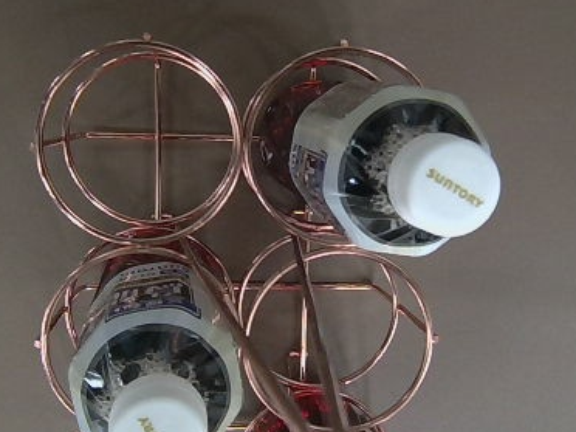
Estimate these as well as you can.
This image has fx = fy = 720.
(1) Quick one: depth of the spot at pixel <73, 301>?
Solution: 42.4cm.
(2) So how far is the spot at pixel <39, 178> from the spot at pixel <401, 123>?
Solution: 25.3cm.
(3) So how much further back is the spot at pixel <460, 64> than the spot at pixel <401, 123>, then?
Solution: 18.7cm.
